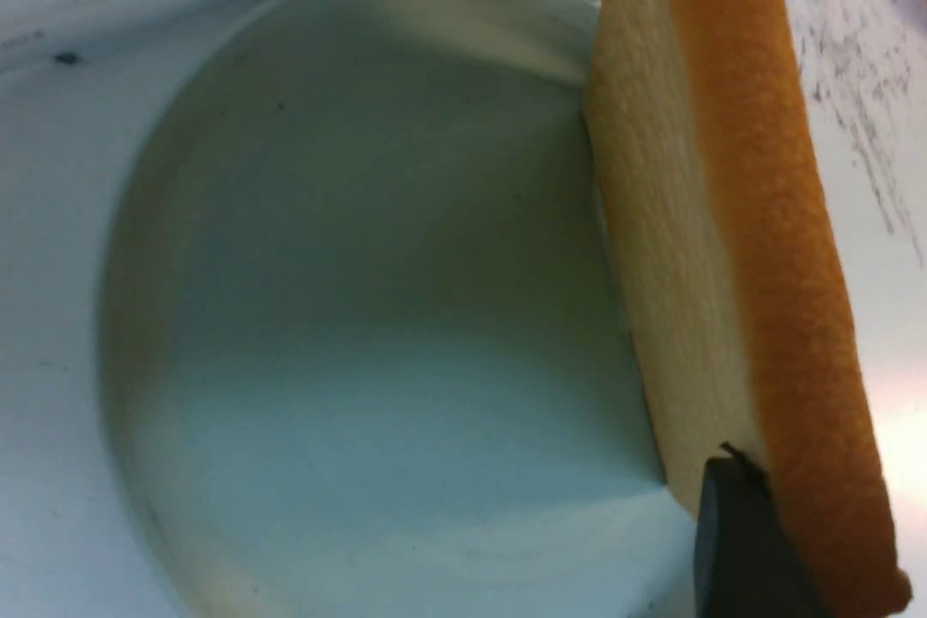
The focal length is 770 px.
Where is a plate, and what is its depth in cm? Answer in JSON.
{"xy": [344, 342], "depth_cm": 15.7}
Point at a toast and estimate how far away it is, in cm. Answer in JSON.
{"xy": [730, 258], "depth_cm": 10.6}
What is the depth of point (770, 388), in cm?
10.4
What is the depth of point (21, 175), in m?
0.137
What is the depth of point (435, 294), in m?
0.169
